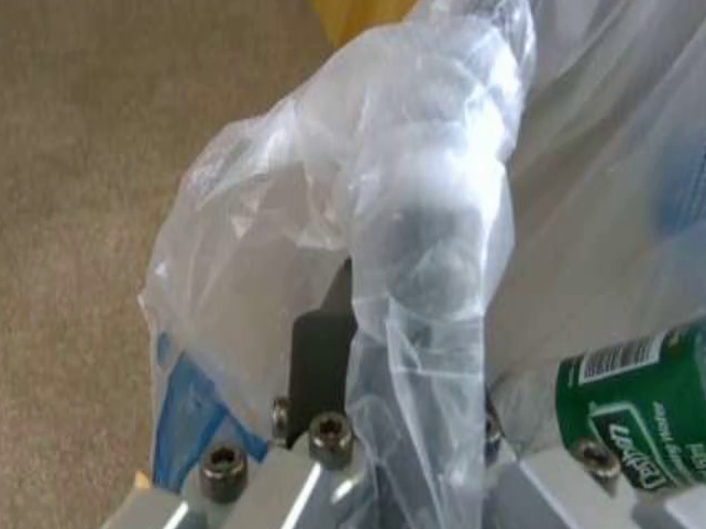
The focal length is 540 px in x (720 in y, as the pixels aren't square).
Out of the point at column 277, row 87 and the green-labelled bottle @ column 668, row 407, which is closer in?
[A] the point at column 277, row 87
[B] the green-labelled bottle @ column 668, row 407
B
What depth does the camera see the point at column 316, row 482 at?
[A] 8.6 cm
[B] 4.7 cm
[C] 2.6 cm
A
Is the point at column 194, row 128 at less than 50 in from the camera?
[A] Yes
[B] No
A
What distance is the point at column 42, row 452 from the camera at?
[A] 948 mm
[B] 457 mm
B
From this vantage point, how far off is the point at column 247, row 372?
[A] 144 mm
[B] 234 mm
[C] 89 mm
A
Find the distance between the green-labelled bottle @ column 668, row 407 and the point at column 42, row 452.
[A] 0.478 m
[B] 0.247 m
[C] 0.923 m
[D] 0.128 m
A
